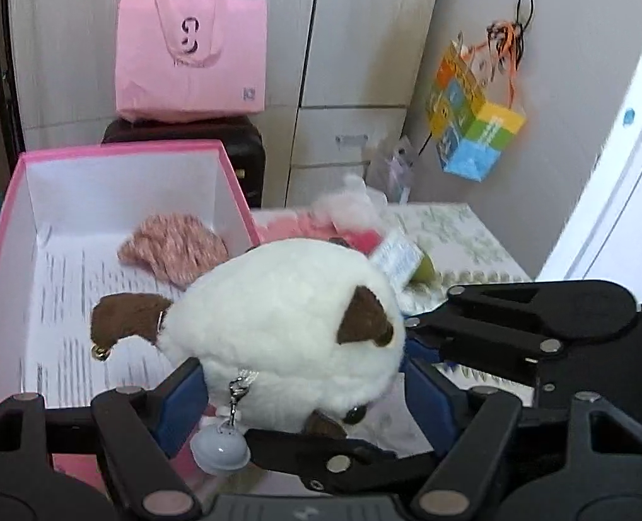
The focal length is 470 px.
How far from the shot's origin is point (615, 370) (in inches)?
5.37

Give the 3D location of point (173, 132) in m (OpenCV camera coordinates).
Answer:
(-0.305, -0.267, 0.922)

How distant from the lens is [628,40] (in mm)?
615

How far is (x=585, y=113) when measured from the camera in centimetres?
74.1

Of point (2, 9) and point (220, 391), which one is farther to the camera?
point (2, 9)

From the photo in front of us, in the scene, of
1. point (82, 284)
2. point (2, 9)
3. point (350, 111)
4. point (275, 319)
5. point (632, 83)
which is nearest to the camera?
point (275, 319)

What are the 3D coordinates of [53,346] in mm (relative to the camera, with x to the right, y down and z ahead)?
(-228, 75, 351)

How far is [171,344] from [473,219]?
1.878 feet

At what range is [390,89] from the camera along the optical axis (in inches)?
49.12

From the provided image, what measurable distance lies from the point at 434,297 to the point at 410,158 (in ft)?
3.026

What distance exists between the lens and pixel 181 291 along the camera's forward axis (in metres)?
0.431

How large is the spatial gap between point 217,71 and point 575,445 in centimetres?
96.0

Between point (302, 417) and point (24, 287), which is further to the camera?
point (24, 287)

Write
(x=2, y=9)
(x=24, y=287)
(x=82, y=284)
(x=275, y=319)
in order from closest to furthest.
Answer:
1. (x=275, y=319)
2. (x=24, y=287)
3. (x=82, y=284)
4. (x=2, y=9)

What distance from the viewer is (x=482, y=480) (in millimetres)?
63

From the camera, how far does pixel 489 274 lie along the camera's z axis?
55.0cm

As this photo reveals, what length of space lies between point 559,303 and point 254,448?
0.133 meters

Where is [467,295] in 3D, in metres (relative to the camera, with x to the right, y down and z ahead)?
(0.067, 0.016, 0.206)

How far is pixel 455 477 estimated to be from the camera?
0.065 m

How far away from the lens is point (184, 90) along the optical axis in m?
0.883

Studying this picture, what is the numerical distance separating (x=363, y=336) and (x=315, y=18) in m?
1.079

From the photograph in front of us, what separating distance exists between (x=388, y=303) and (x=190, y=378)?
0.062 m

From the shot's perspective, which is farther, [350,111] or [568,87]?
[350,111]
